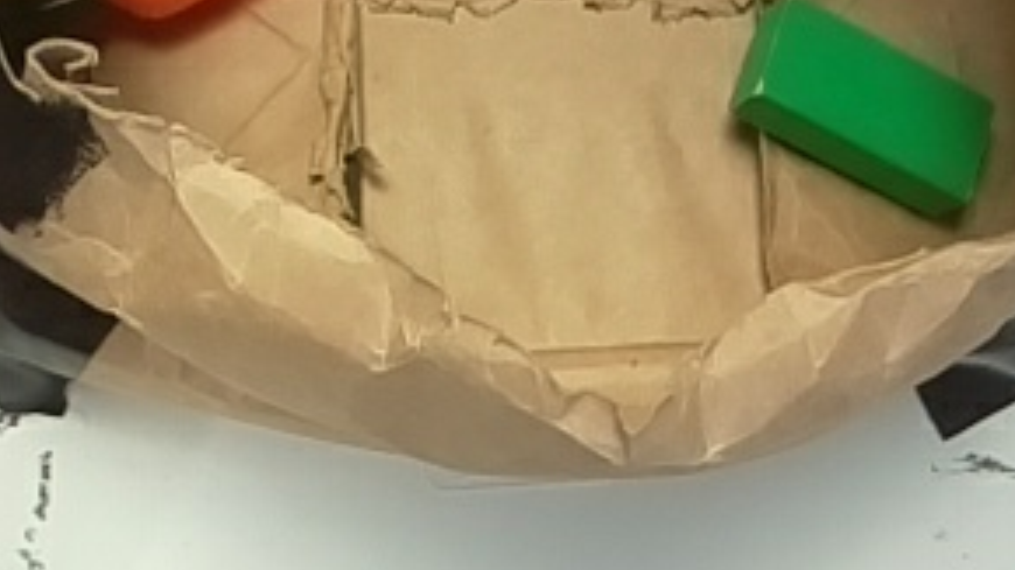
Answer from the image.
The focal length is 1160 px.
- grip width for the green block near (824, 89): 0.032 meters
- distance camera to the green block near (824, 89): 0.269 meters
